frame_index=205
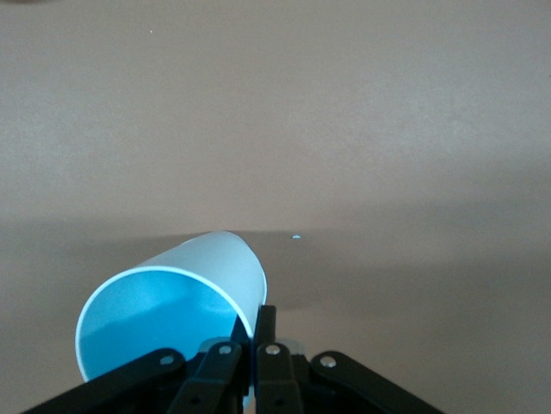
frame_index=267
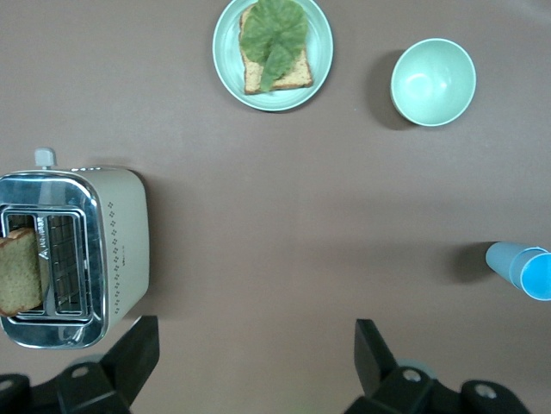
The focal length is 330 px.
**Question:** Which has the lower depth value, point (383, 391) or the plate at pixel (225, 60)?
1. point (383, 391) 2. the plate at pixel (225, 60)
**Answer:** 1

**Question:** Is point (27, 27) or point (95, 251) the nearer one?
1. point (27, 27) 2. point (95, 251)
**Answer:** 2

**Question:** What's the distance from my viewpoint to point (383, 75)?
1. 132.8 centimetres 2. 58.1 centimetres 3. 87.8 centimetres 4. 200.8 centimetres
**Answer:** 2

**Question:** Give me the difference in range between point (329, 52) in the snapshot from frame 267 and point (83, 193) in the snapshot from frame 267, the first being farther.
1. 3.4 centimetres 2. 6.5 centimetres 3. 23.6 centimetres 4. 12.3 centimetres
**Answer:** 4

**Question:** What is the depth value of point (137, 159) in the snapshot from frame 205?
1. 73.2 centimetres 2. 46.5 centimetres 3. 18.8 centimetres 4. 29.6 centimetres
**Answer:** 4

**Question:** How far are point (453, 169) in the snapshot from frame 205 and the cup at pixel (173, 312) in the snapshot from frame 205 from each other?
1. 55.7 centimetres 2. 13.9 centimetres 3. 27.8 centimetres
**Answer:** 3

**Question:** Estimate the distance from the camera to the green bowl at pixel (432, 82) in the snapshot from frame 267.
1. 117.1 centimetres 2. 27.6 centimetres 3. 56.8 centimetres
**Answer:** 3

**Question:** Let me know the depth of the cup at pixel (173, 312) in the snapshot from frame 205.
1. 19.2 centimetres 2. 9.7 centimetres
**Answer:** 1

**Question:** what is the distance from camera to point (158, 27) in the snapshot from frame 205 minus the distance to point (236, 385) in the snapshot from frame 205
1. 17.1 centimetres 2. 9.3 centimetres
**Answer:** 1

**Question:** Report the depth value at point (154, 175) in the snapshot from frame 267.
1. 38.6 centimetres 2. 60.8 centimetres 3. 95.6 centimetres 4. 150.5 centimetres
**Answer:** 2

